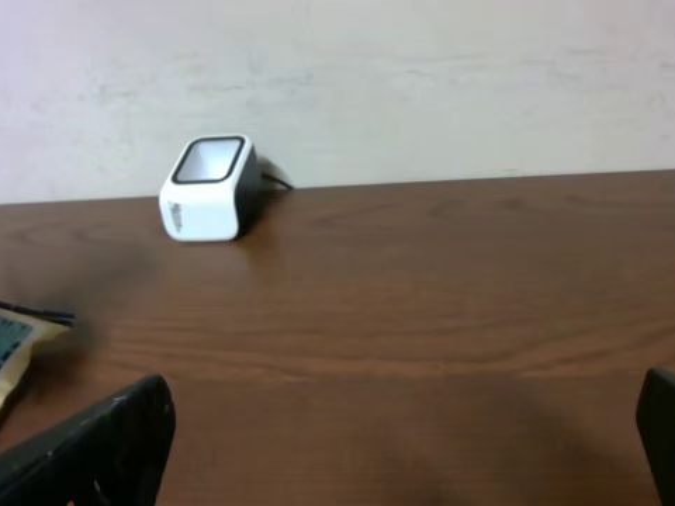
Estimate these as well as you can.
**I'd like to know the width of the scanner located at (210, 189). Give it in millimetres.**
Maybe 105 millimetres.

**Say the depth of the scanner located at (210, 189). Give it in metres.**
That's 0.48 metres.

